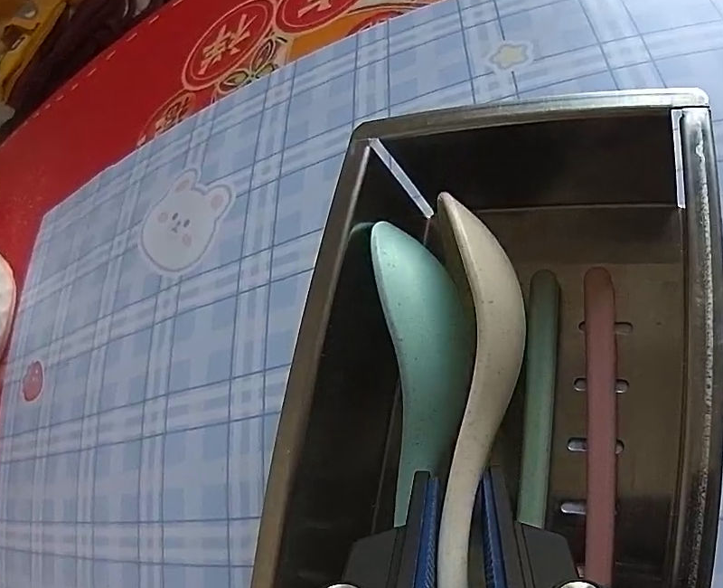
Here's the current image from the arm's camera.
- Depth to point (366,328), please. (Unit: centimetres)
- 14.7 cm
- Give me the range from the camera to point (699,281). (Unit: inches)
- 3.7 in
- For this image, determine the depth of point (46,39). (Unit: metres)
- 0.582 m
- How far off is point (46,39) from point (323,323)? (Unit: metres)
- 0.693 m
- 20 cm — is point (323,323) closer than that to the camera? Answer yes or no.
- Yes
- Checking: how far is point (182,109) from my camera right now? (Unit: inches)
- 12.4 in
